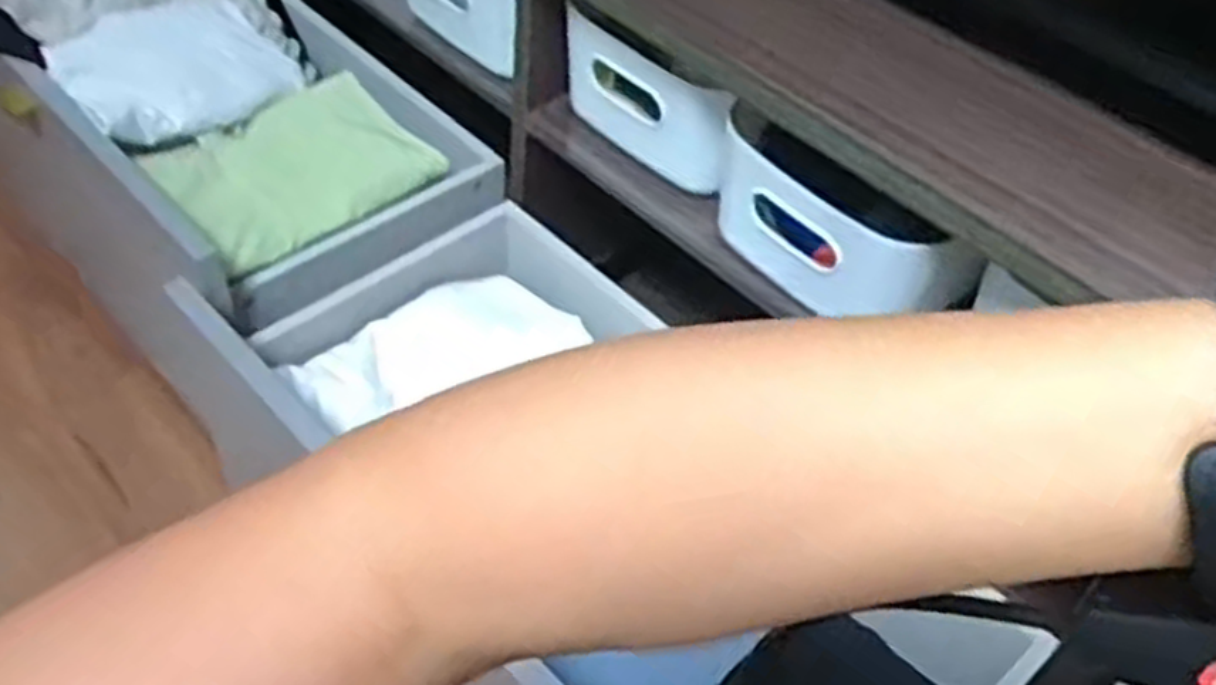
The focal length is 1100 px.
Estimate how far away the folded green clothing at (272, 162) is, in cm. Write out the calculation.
Opposite edges: (136, 158), (448, 170)
Actual size ≈ 28.8 cm
Apparent size = sqrt((448 - 136)^2 + (170 - 158)^2) = 312 px
Distance from the camera = focal length * actual size / apparent size = 1100 * 28.8 / 312 = 101.5 cm
